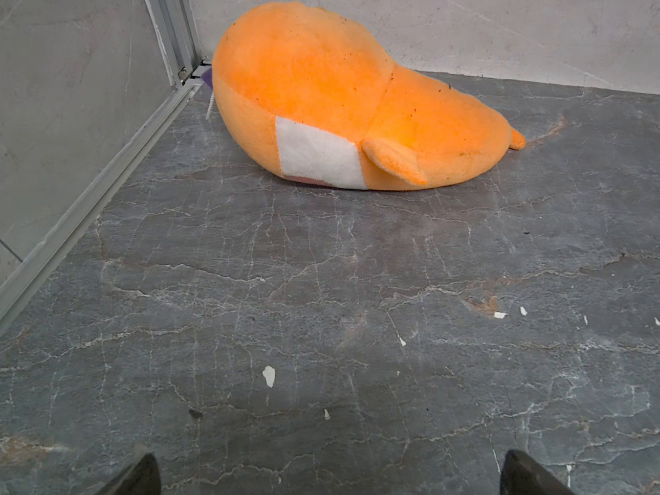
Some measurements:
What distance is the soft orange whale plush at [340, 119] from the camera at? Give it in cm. 19.4 centimetres.
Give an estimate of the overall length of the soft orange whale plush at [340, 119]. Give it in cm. 16.3 centimetres.
